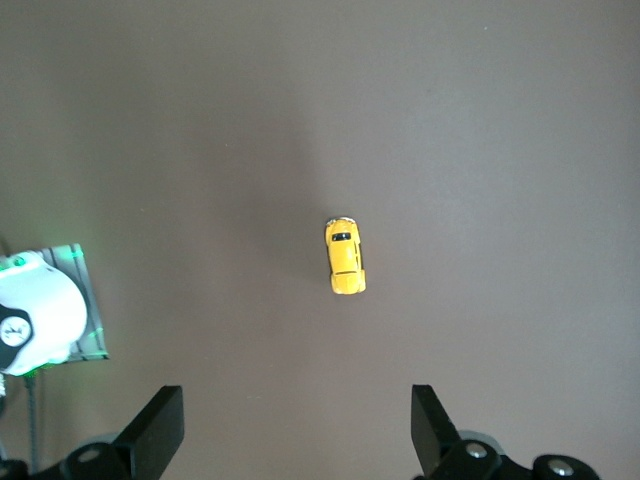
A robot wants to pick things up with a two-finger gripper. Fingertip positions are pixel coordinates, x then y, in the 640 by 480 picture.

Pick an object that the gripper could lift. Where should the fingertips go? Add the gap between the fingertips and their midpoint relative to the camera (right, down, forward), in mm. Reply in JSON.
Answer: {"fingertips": [[324, 257], [367, 253]], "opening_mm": 61, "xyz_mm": [32, 15, 545]}

